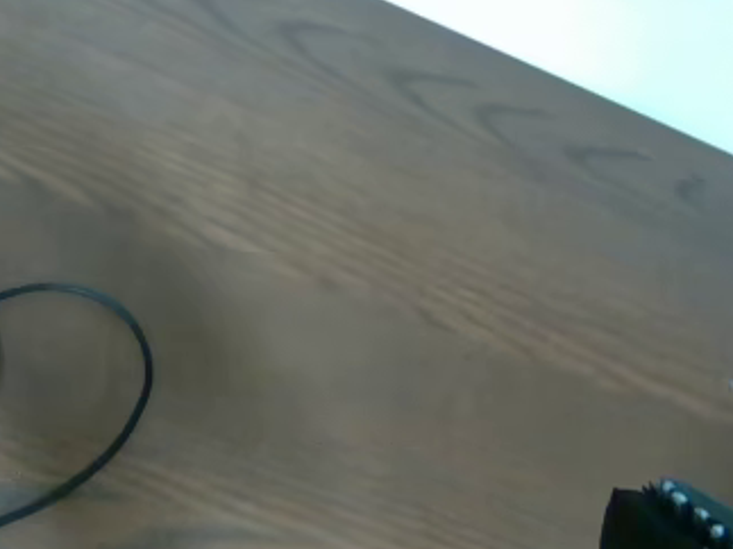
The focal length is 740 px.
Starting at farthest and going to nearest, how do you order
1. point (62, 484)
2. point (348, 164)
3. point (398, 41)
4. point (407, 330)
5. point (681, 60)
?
point (681, 60)
point (398, 41)
point (348, 164)
point (407, 330)
point (62, 484)

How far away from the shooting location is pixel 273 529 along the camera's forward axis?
0.448 metres

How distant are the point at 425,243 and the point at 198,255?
19.3 cm

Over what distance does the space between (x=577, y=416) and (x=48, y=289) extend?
406 mm

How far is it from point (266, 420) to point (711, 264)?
1.650 feet

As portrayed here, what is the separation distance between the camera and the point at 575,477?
568 millimetres

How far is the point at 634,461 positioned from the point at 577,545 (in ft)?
0.313

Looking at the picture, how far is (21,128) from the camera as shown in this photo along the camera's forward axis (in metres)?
0.496

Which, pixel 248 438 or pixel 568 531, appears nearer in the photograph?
pixel 248 438

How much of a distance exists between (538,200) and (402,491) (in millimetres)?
320

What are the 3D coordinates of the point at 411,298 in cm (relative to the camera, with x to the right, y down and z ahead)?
(3.3, 1.8, 58.1)

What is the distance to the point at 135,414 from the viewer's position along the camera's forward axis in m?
0.441

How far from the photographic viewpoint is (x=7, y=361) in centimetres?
42.1

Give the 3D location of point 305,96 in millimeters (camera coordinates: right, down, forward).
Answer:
(-54, -153, 631)

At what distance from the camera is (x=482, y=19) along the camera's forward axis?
0.754 meters

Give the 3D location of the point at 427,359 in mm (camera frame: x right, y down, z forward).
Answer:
(43, 63, 559)

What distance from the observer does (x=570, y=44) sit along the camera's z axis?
774 millimetres

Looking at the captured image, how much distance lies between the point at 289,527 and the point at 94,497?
0.120 meters

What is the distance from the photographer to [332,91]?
0.648m

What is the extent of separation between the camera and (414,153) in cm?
65.7

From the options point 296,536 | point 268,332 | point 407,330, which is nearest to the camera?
point 296,536

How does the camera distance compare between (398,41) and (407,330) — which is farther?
(398,41)
